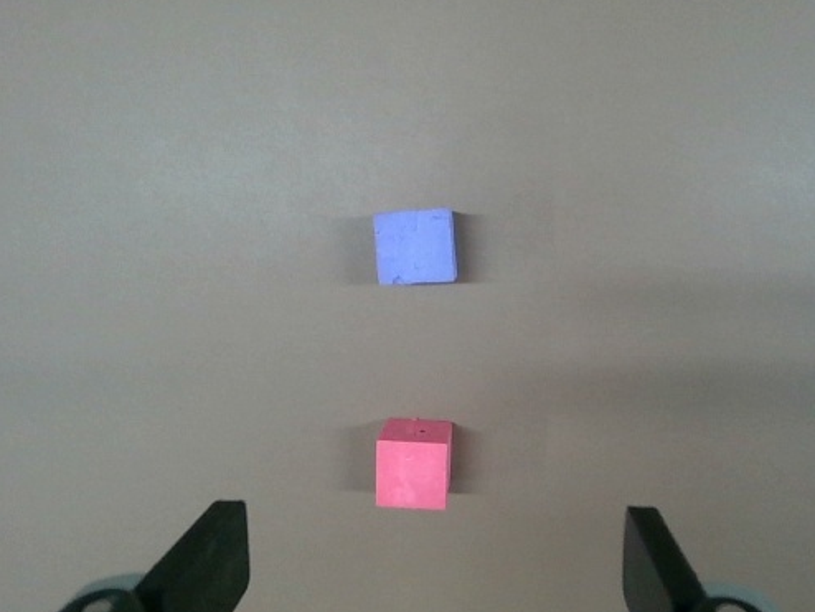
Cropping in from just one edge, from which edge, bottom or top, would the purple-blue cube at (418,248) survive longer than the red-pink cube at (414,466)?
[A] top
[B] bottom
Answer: B
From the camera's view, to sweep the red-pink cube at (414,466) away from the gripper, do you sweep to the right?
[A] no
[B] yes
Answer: A
